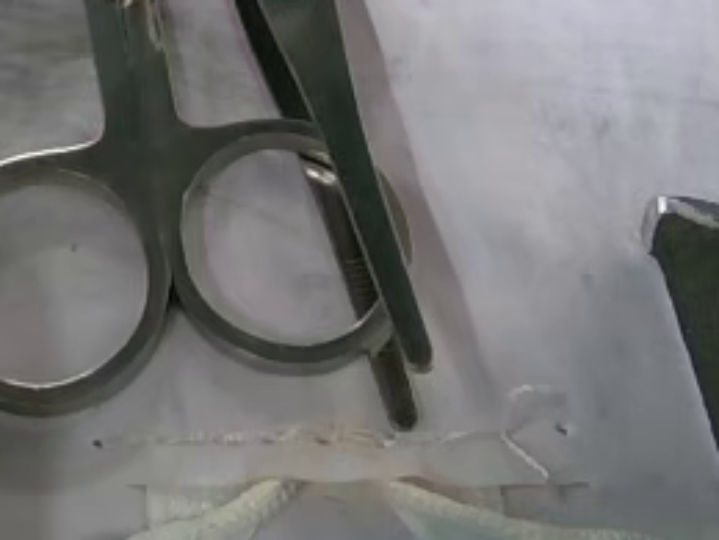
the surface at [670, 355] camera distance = 3.9 inches
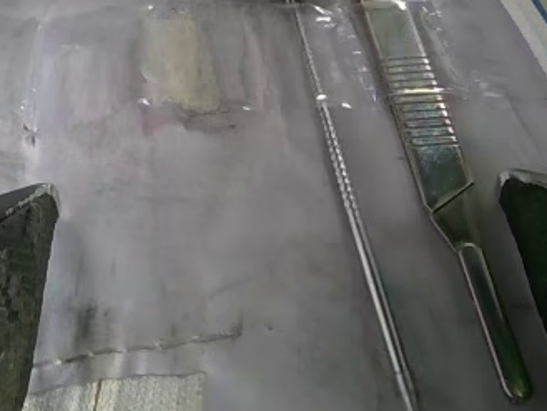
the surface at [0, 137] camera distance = 4.2 inches
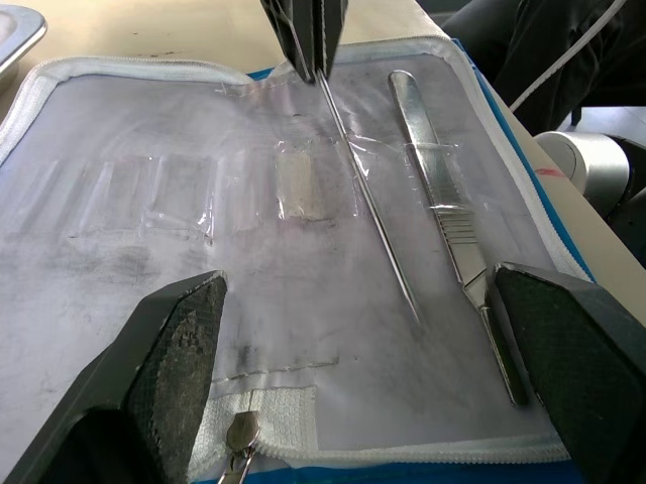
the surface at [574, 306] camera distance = 2.7 inches
